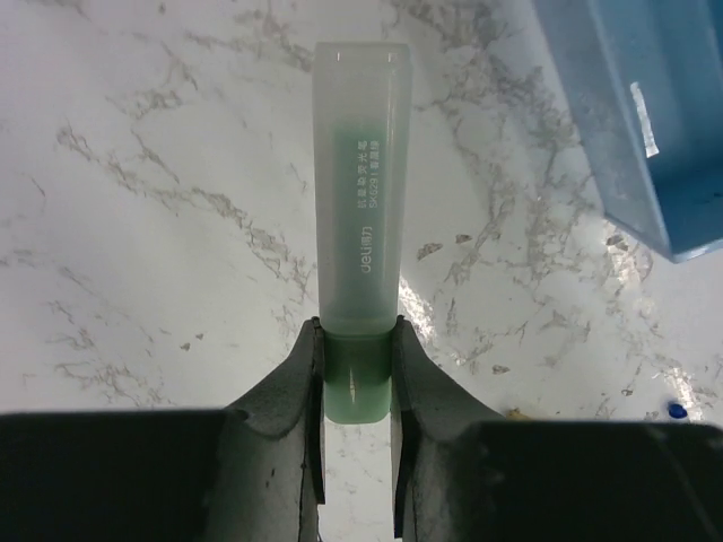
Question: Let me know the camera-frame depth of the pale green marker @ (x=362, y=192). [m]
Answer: The camera is 0.106 m from the pale green marker @ (x=362, y=192).

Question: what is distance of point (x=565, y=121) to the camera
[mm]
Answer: I'd estimate 234 mm.

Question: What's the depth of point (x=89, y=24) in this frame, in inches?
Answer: I'd say 9.3 in.

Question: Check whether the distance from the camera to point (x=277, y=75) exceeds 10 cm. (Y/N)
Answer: Y

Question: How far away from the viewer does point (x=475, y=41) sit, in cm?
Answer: I'd say 22.5 cm.

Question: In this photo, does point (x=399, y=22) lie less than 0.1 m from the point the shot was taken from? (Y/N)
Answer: N

